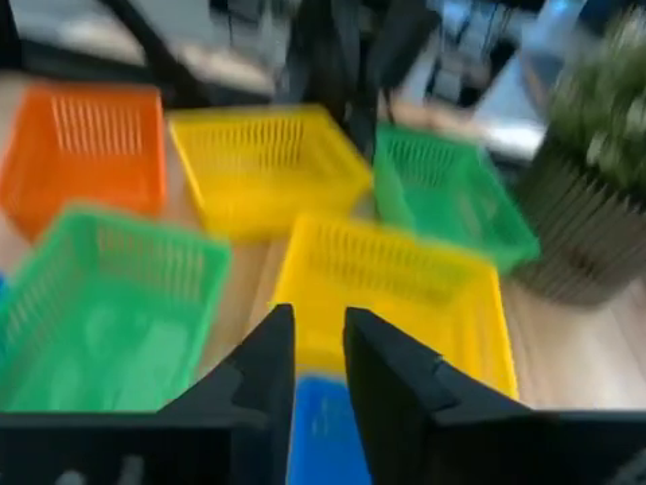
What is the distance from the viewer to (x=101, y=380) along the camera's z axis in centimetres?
26.2

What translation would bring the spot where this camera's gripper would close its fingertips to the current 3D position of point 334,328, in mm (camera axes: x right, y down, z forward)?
(7, 45, 224)

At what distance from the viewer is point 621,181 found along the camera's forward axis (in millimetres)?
320

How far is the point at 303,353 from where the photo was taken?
30.7cm

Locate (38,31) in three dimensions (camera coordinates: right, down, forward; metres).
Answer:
(-0.334, -0.248, 0.486)

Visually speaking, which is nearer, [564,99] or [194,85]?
[564,99]

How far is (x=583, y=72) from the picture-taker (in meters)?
0.335

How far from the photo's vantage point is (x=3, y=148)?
1.253 ft

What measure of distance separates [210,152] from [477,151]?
10.38 inches

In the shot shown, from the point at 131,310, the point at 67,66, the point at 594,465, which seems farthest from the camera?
the point at 67,66

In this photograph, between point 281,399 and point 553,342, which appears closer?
point 281,399

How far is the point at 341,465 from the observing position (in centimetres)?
26.5

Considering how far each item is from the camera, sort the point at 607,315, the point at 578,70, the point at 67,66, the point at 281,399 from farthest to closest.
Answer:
the point at 67,66, the point at 607,315, the point at 578,70, the point at 281,399

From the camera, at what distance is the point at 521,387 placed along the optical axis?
1.108ft

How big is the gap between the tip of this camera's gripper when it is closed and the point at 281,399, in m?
0.044

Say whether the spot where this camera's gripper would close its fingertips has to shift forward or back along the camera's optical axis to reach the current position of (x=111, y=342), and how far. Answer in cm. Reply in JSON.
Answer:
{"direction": "forward", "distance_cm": 17.0}

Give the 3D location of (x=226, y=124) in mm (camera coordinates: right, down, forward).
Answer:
(-88, -107, 395)

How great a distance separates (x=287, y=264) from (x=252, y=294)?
0.158 ft

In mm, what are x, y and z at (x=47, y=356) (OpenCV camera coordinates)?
(-175, 72, 263)

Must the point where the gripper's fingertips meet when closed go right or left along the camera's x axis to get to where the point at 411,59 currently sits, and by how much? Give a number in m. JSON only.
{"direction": "right", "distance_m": 0.055}

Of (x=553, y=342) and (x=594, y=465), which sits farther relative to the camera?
(x=553, y=342)

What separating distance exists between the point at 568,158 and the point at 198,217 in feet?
0.975

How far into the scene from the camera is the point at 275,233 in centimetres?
37.8

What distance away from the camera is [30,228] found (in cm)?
29.0

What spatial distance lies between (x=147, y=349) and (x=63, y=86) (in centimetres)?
34.0

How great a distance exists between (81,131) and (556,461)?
440mm
